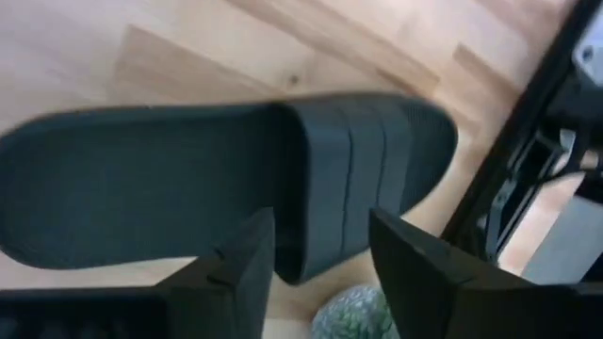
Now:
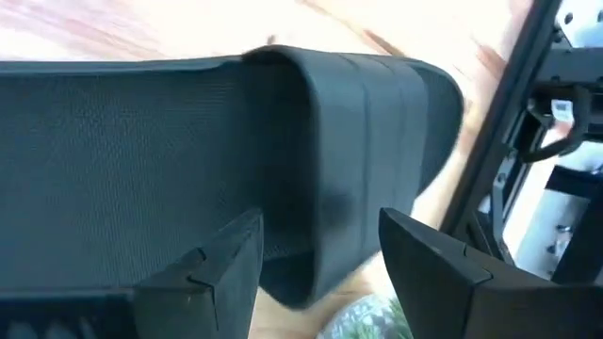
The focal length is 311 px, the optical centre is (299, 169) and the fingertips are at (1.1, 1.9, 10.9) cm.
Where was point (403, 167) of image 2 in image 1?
[384, 189]
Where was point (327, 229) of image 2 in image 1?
[313, 228]
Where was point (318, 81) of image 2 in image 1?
[311, 128]
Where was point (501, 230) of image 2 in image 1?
[496, 245]
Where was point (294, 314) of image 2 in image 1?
[291, 290]
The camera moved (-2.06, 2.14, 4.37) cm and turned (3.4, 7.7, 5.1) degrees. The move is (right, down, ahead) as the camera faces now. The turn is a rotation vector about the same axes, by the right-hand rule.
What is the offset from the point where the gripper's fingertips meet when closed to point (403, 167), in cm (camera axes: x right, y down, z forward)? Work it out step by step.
Same point in image 1: (384, 189)
Lens distortion: small
With the camera's turn undone = (384, 189) rotated by (-3.4, -7.7, -5.1) degrees = (343, 201)
Parallax in x = 343 − 403 = -60 px
Pixels from centre = 343 − 299 = 44 px
Depth = (focal length × move right − pixels from centre × move ahead) / parallax = (311 × (-2.06) − 44 × 4.37) / (-60) = (-640.66 − 192.28) / (-60) = -832.94 / (-60) = 13.9 cm
Right of the camera = (x − centre x) × depth / focal length = (403 − 299) × 13.9 / 311 = 4.6 cm
Down from the camera = (y − centre y) × depth / focal length = (167 − 169) × 13.9 / 311 = -0.1 cm
From the fingertips = (right, down, depth) − fingertips = (4.6, -0.1, 13.9) − (1.1, 1.9, 10.9) = (3.5, -2.0, 3.0) cm
Between the fingers? no
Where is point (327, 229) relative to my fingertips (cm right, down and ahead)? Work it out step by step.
Same point in image 1: (313, 228)
Lens distortion: small
With the camera's turn undone = (313, 228) rotated by (-3.4, -7.7, -5.1) degrees = (277, 248)
Parallax in x = 277 − 327 = -50 px
Pixels from centre = 277 − 299 = -22 px
Depth = (focal length × move right − pixels from centre × move ahead) / parallax = (311 × (-2.06) − (-22) × 4.37) / (-50) = (-640.66 − (-96.14)) / (-50) = -544.52 / (-50) = 10.9 cm
Right of the camera = (x − centre x) × depth / focal length = (327 − 299) × 10.9 / 311 = 1.0 cm
Down from the camera = (y − centre y) × depth / focal length = (229 − 169) × 10.9 / 311 = 2.1 cm
From the fingertips = (right, down, depth) − fingertips = (1.0, 2.1, 10.9) − (1.1, 1.9, 10.9) = (-0.1, 0.2, 0.0) cm
Between the fingers? yes
